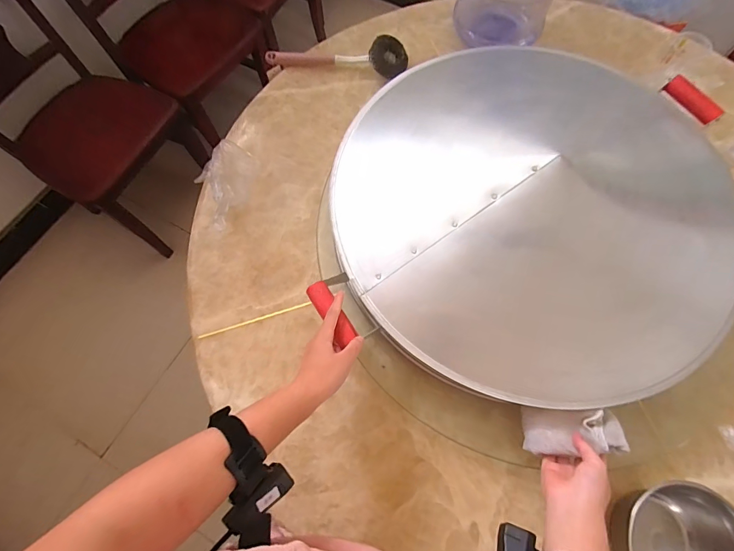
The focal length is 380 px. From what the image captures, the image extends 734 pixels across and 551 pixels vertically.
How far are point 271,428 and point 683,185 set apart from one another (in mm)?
668

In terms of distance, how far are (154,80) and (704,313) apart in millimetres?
1822

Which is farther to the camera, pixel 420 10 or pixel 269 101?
pixel 420 10

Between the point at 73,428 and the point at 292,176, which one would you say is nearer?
the point at 292,176

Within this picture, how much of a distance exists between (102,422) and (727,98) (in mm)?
2275

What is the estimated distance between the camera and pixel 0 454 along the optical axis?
144.0 centimetres

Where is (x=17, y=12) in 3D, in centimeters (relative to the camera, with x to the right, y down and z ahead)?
(-105.8, -79.3, 113.2)

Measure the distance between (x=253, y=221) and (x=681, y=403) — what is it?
78.0 cm

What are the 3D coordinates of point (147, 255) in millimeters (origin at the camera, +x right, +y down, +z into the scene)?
(-998, -91, 1702)

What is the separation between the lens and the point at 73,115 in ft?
4.531

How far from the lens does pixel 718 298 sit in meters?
0.525

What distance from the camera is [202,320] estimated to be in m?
0.641

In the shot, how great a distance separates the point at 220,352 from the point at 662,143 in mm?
781

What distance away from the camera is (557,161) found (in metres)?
0.514

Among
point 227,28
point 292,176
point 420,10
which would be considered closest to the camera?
point 292,176

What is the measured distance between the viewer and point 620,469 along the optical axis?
554mm

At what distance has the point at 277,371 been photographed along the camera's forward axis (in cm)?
61.6

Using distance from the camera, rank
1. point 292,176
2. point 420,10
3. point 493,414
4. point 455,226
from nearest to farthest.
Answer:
point 455,226, point 493,414, point 292,176, point 420,10

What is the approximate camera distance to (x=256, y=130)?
2.549ft

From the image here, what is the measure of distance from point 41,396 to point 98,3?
1.526 metres

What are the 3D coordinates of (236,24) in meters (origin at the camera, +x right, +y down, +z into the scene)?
(-0.536, -1.024, 1.533)

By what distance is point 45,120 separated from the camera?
131.1cm
